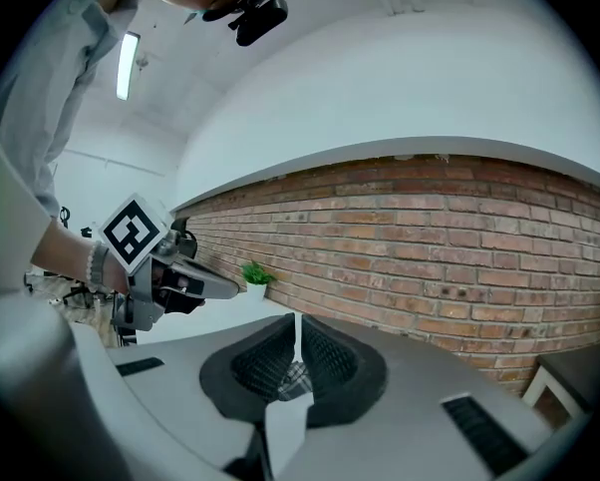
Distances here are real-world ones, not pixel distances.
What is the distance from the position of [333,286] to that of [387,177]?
51.1 cm

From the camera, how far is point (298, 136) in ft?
2.06

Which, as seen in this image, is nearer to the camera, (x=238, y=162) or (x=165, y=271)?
(x=165, y=271)

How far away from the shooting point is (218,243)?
50.48 inches

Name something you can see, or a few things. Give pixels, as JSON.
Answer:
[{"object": "umbrella", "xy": [293, 380]}]

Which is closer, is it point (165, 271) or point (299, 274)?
point (165, 271)

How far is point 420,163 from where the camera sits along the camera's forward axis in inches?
18.37

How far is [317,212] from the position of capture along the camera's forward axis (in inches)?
27.98

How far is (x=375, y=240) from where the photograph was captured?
0.55 metres

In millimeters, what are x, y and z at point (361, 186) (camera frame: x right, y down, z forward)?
(263, -232, 599)

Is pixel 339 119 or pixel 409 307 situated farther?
pixel 339 119

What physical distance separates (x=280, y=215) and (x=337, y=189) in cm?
35.2

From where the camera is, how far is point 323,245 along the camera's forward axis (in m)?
0.67

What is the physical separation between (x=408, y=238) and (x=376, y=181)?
261mm

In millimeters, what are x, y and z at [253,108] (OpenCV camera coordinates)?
(-352, -1017, 906)

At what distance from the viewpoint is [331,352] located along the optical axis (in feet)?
0.23

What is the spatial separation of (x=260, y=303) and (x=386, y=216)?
73.5 centimetres

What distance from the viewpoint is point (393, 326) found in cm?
47.1
